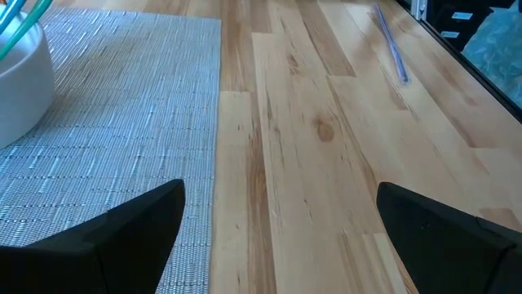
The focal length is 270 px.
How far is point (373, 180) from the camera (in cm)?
23.7
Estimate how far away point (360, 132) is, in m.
0.28
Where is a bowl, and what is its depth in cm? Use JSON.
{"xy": [26, 65], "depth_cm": 17.9}
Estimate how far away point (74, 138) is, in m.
0.23
